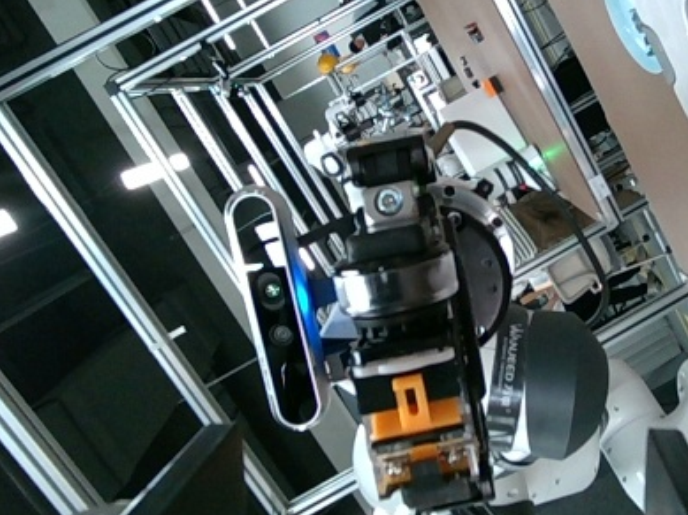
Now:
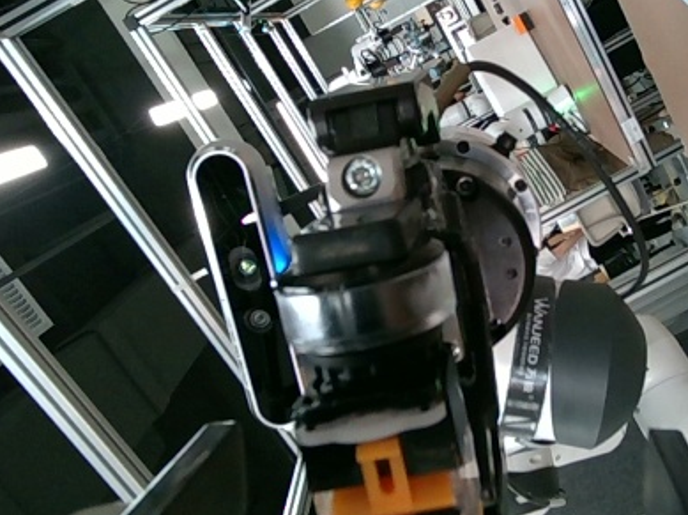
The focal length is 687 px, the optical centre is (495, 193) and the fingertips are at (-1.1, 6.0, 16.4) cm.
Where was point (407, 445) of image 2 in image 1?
[427, 378]
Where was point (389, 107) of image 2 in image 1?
[405, 152]
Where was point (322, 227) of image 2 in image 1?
[364, 233]
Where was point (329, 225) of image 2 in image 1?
[367, 232]
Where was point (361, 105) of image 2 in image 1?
[385, 151]
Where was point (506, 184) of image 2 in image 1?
[486, 220]
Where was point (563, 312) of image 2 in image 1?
[535, 335]
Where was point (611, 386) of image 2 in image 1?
[577, 398]
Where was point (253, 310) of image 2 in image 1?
[277, 326]
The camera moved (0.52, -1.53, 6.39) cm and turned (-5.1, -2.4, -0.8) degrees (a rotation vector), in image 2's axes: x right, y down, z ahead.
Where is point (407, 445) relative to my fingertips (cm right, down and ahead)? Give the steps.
Match in image 1: (427, 378)
Lens distortion: small
Without the rotation = (427, 378) rotated by (5.1, 2.4, 0.8) degrees = (455, 313)
Shift in y = 313 − 445 = -132 px
Pixels from centre = 313 − 193 = 120 px
Depth = (focal length × move down − pixels from centre × move ahead) ÷ shift = (687 × (-1.53) − 120 × 6.39) ÷ (-132) = (-1051.11 − 766.8) ÷ (-132) = -1817.91 ÷ (-132) = 13.8 cm
Right of the camera = (x − centre x) × depth ÷ focal length = (407 − 495) × 13.8 ÷ 687 = -1.8 cm
Down from the camera = (y − centre y) × depth ÷ focal length = (445 − 193) × 13.8 ÷ 687 = 5.1 cm
From the fingertips = (right, down, depth) − fingertips = (-1.8, 5.1, 13.8) − (-1.1, 6.0, 16.4) = (-0.7, -0.9, -2.6) cm
Between the fingers? maybe
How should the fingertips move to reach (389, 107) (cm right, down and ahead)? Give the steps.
Match in image 1: (405, 152)
Lens distortion: small
Without the rotation = (405, 152) rotated by (5.1, 2.4, 0.8) degrees = (434, 89)
Shift in x = 434 − 389 = 45 px
Pixels from centre = 434 − 495 = -61 px
Depth = (focal length × move right − pixels from centre × move ahead) ÷ shift = (687 × 0.52 − (-61) × 6.39) ÷ 45 = (357.24 − (-389.79)) ÷ 45 = 747.03 ÷ 45 = 16.6 cm
Right of the camera = (x − centre x) × depth ÷ focal length = (389 − 495) × 16.6 ÷ 687 = -2.6 cm
Down from the camera = (y − centre y) × depth ÷ focal length = (107 − 193) × 16.6 ÷ 687 = -2.1 cm
From the fingertips = (right, down, depth) − fingertips = (-2.6, -2.1, 16.6) − (-1.1, 6.0, 16.4) = (-1.5, -8.1, 0.2) cm
Between the fingers? no
